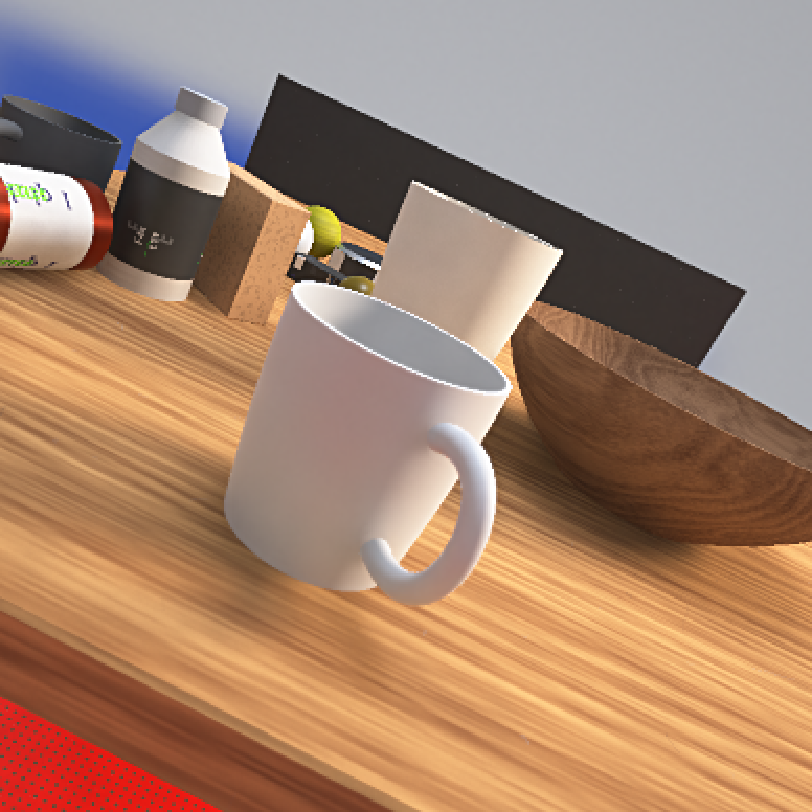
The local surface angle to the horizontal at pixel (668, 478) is 53 deg.
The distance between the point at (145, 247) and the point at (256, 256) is 7.0cm.
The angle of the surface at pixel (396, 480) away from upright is 4 deg.
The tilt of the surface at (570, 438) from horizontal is 45 deg.
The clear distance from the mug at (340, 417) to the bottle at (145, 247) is 19.1cm.
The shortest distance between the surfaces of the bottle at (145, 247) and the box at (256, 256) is 1.5cm.
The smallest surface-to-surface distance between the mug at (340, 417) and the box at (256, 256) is 19.2cm.
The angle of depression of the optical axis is 17 deg.
